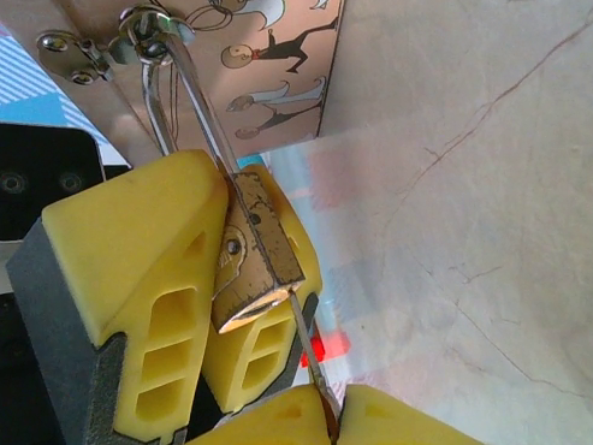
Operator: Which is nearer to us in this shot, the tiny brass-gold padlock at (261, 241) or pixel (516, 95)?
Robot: pixel (516, 95)
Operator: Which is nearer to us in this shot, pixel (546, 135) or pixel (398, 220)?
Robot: pixel (546, 135)
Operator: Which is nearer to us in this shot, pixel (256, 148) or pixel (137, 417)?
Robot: pixel (137, 417)
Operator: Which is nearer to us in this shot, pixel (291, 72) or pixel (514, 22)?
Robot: pixel (514, 22)
